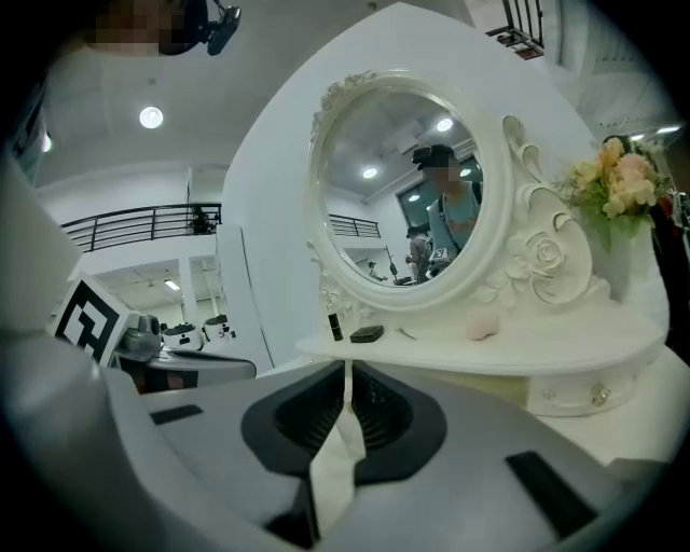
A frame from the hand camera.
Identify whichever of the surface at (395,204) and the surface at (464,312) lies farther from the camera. The surface at (395,204).
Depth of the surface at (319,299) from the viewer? 55.9 centimeters.
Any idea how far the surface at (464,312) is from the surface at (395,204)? It comes to 27.7 centimeters.
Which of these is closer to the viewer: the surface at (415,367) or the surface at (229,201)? The surface at (415,367) is nearer.
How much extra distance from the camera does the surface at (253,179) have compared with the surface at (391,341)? My estimate is 71.4 centimeters.
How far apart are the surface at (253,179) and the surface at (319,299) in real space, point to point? It's about 112.7 centimeters.
